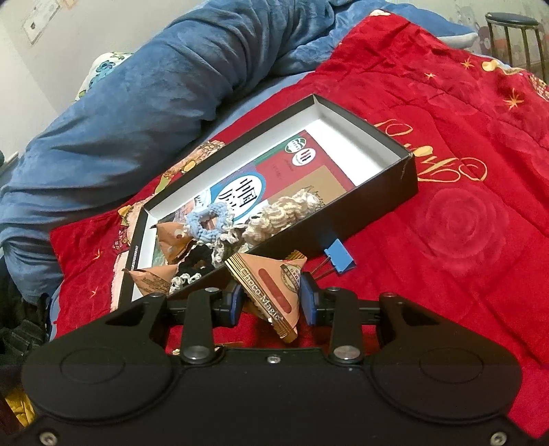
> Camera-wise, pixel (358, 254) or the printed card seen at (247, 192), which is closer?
pixel (358, 254)
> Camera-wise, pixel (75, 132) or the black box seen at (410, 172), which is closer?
the black box seen at (410, 172)
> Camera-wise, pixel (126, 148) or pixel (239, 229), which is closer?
pixel (239, 229)
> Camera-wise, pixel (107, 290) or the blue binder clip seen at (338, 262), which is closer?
the blue binder clip seen at (338, 262)
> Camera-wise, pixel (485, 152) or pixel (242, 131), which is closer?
pixel (485, 152)
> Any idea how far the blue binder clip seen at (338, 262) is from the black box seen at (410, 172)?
3.6 in
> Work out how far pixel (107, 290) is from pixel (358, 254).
14.3 in
